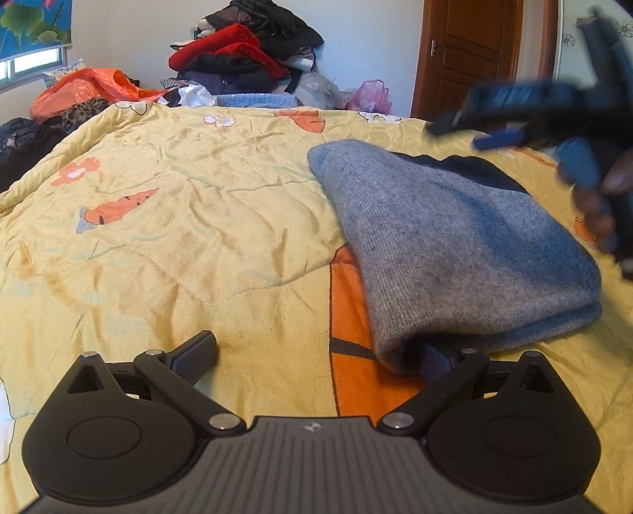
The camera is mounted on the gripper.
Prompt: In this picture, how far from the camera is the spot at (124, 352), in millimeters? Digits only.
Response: 129

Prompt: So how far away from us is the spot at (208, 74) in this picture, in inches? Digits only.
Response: 50

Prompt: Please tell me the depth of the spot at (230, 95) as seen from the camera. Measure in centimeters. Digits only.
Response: 76

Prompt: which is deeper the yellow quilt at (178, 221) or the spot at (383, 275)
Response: yellow quilt at (178, 221)

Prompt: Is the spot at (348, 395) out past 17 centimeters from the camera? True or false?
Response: False

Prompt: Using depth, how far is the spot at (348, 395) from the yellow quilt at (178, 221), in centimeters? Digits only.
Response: 19

